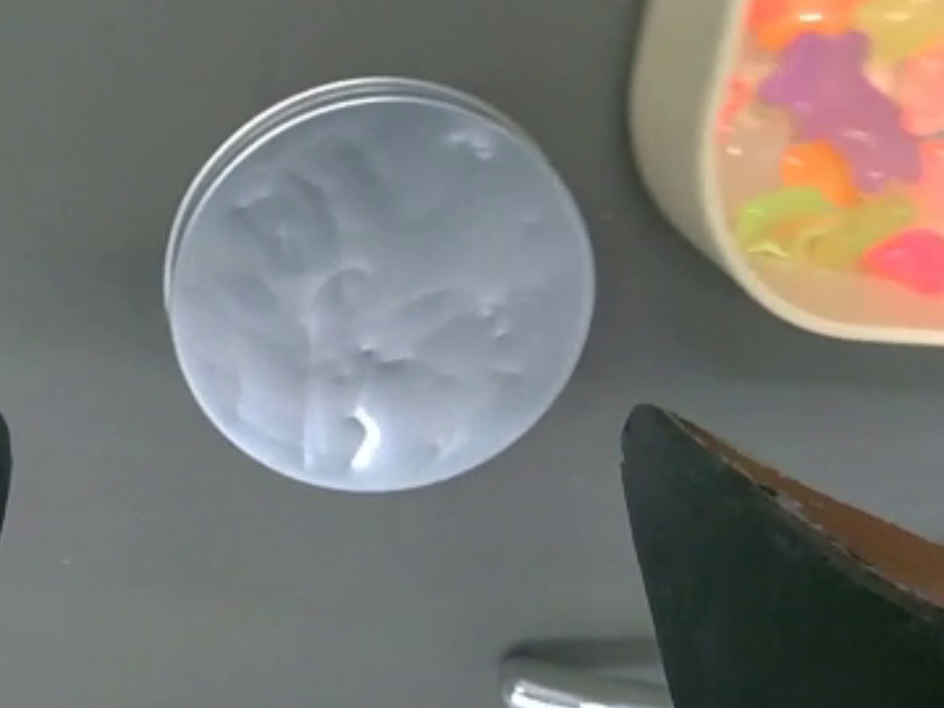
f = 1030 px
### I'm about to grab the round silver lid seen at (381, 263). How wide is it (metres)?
approximately 0.083m

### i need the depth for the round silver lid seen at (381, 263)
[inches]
approximately 8.0in

